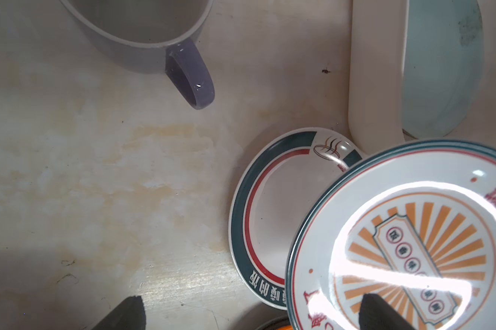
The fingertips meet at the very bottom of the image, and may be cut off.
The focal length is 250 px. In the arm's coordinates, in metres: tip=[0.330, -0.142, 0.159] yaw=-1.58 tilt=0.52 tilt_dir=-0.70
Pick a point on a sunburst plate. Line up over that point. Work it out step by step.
Sunburst plate: at (426, 258)
Going straight down, the gripper lands at: (191, 216)
Offset right in the picture: about 0.150 m
Offset up in the picture: about -0.016 m
Picture right, in the arm's axes = (cos(yaw), sin(yaw)) = (cos(-1.58), sin(-1.58)) = (-0.009, -1.000)
Picture up, in the arm's axes = (-sin(yaw), cos(yaw)) = (1.000, -0.009)
Move = offset right * picture right + offset up * picture up = 0.150 * (-0.009, -1.000) + (-0.016) * (1.000, -0.009) = (-0.017, -0.150) m
Goal = tip + move = (0.330, -0.142) + (-0.017, -0.150) = (0.313, -0.292) m
Distance to move = sqrt((-0.017)^2 + (-0.150)^2) = 0.151 m
Lined up to begin with (within 0.02 m)? 0.151 >= 0.02, so no
